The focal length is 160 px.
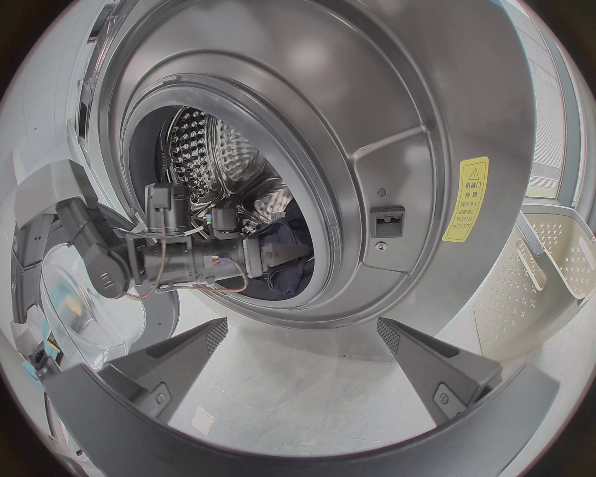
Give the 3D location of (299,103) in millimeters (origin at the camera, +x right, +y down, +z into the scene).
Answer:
(0, -69, 69)

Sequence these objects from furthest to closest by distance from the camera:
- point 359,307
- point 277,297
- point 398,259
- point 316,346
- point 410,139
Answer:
1. point 316,346
2. point 277,297
3. point 359,307
4. point 398,259
5. point 410,139

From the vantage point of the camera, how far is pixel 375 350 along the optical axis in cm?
27.4

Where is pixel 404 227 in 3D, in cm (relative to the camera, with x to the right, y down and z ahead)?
(6.8, -0.6, 9.3)

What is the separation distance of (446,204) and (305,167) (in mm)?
84

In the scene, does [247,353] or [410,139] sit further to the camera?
[247,353]

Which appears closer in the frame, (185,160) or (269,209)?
(185,160)

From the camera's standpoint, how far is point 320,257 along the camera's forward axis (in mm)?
135

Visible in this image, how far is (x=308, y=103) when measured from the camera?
6.7 cm

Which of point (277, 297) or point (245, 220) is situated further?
point (245, 220)

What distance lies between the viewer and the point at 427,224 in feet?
0.273

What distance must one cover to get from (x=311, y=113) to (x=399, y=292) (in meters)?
0.157

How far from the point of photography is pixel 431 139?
55mm

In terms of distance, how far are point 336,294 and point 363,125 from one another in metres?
0.157

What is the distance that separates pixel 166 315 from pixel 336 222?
1.404 ft

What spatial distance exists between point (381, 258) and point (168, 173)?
34.5cm

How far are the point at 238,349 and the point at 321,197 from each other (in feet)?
2.084

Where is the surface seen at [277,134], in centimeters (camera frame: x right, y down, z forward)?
(-1.2, -5.7, 8.0)

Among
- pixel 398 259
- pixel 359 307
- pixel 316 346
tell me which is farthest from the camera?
pixel 316 346

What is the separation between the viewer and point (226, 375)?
42.2cm

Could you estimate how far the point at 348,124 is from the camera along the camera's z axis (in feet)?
0.225

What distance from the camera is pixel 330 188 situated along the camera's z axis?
0.313 feet

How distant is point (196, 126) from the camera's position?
0.332 metres
